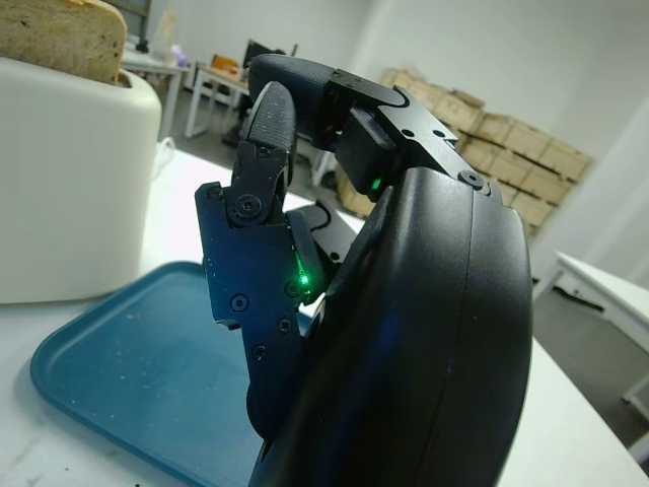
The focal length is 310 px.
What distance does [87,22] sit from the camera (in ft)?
0.55

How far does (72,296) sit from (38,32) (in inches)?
6.54

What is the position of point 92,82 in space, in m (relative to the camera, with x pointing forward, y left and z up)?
(0.173, 0.128, 0.090)

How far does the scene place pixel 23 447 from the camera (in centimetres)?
14.5

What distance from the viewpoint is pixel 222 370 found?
8.79 inches

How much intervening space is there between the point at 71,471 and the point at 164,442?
0.04 m

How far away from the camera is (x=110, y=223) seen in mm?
211

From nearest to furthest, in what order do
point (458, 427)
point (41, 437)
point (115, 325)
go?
1. point (458, 427)
2. point (41, 437)
3. point (115, 325)

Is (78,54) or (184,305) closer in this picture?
(78,54)

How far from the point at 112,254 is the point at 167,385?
0.335 feet

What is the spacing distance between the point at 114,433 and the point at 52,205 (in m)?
0.14

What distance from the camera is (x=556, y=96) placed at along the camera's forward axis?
9.181 feet

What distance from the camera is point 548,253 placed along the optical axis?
292.9 cm

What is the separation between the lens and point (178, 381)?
0.20m

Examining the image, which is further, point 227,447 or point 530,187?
point 530,187

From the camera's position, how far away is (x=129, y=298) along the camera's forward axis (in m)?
0.24

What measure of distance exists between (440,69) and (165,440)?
333.5 cm

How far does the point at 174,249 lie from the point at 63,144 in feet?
0.55

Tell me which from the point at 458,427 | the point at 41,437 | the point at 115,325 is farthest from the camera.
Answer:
the point at 115,325

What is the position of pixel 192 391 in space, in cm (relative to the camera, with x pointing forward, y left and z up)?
(20.2, 8.2, -10.0)

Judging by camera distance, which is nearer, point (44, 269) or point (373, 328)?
point (373, 328)

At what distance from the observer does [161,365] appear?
20.9cm

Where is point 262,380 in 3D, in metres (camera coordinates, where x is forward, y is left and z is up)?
(0.069, 0.012, -0.032)
